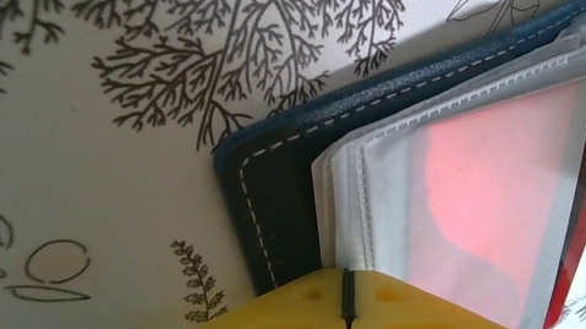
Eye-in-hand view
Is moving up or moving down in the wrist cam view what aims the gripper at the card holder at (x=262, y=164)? up
